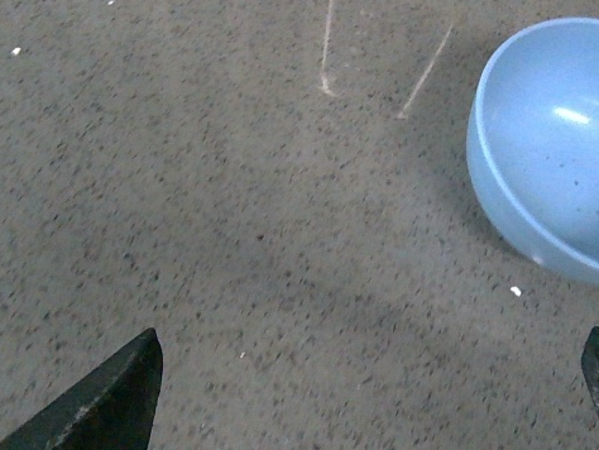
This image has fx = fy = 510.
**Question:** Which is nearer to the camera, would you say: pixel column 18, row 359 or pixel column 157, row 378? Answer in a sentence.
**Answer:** Pixel column 157, row 378 is the nearer one.

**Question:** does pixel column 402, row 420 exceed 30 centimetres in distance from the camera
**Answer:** Nope.

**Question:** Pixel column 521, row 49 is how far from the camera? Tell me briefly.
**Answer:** Maybe 24.0 centimetres.

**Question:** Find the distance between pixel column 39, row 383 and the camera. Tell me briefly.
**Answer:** 20.5 centimetres from the camera.

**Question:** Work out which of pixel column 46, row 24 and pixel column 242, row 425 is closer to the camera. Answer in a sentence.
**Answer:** The closer one is pixel column 242, row 425.

